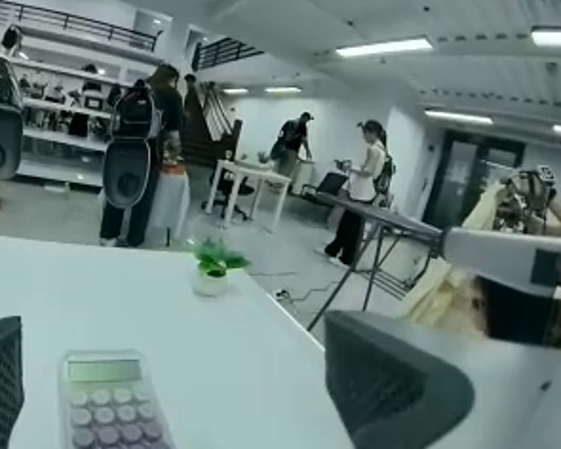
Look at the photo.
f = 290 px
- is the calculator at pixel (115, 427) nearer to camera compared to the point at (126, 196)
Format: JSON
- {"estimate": true}
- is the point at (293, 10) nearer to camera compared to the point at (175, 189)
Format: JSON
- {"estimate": false}
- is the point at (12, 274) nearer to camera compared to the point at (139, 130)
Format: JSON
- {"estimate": true}
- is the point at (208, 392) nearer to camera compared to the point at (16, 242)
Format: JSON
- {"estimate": true}
